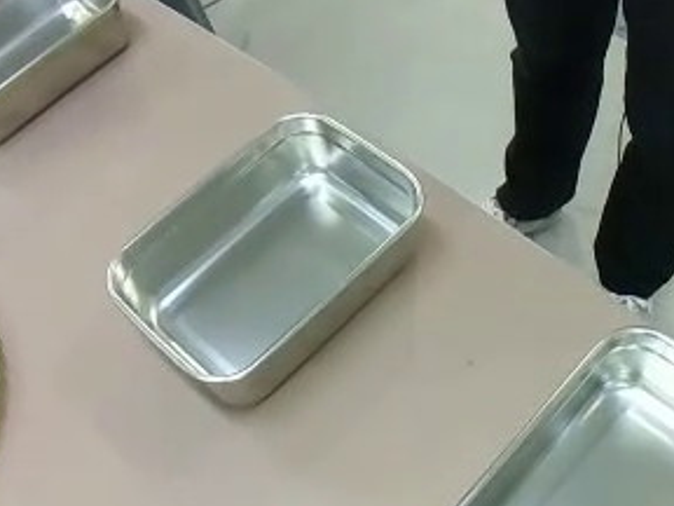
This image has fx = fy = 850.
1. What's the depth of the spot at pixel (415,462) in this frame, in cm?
I'd say 48.4 centimetres.
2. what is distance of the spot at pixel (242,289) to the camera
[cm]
It's roughly 56.4 centimetres from the lens.
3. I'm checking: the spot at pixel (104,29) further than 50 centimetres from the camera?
Yes.
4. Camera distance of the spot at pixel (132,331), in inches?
Estimated at 22.1 inches.
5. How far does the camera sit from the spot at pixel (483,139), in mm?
I'd say 1816 millimetres.
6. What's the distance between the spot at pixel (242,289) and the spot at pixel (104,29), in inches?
Around 11.1 inches.
